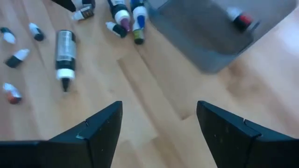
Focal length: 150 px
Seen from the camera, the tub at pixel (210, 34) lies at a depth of 28.1 cm.
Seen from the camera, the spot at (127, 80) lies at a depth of 27.7 cm.
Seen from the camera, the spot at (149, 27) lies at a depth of 30.7 cm.
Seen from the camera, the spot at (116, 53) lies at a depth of 29.7 cm.
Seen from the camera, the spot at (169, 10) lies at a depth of 31.0 cm.
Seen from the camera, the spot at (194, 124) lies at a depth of 23.9 cm.
